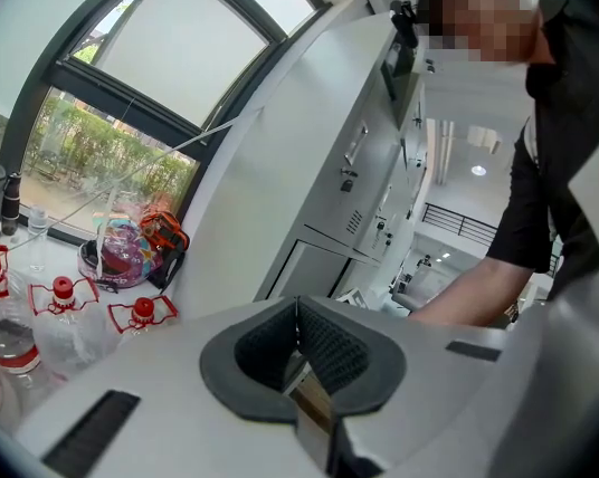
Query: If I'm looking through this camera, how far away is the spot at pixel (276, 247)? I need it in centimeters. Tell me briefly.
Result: Seen from the camera, the spot at pixel (276, 247) lies at a depth of 31.3cm.
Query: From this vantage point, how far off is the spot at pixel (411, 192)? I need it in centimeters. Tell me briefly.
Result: The spot at pixel (411, 192) has a depth from the camera of 94.5cm.
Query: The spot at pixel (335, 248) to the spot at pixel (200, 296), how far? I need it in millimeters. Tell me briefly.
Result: As the crow flies, the spot at pixel (335, 248) to the spot at pixel (200, 296) is 415mm.
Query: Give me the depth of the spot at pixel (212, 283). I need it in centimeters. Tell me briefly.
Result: The z-distance from the camera to the spot at pixel (212, 283) is 42.3cm.
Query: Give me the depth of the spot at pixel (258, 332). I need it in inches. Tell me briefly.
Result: The spot at pixel (258, 332) sits 2.9in from the camera.
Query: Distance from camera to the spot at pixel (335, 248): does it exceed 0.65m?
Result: Nope.
